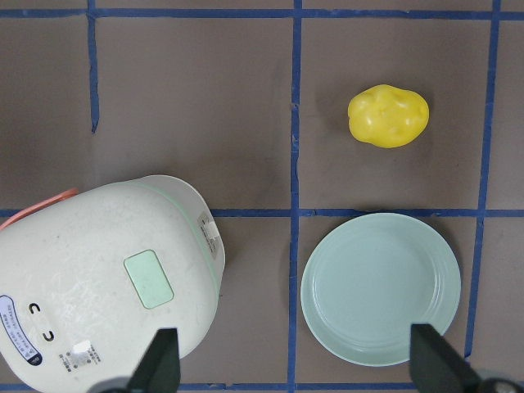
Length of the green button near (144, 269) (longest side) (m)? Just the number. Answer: 0.044
